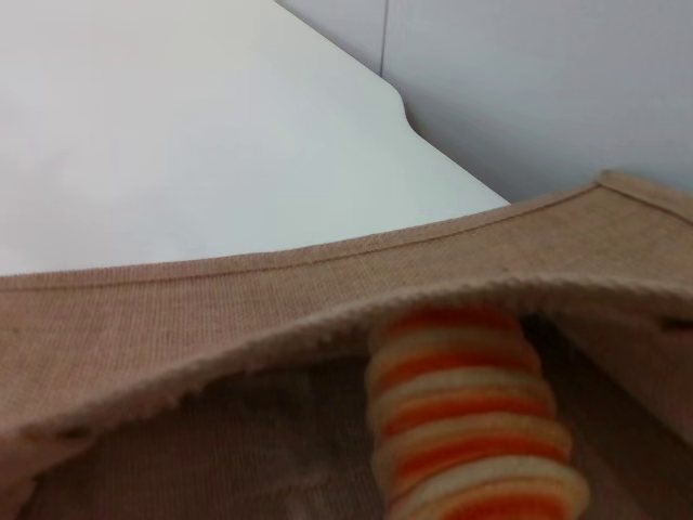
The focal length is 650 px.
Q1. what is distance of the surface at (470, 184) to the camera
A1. I'd estimate 39.9cm.

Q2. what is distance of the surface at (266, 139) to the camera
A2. I'd estimate 42.8cm.

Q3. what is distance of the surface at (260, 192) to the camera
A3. I'd estimate 38.9cm.

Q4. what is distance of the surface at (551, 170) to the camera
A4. I'd estimate 40.9cm.

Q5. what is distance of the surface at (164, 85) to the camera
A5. I'd estimate 48.3cm.

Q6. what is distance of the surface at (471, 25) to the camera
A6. I'd estimate 41.2cm.

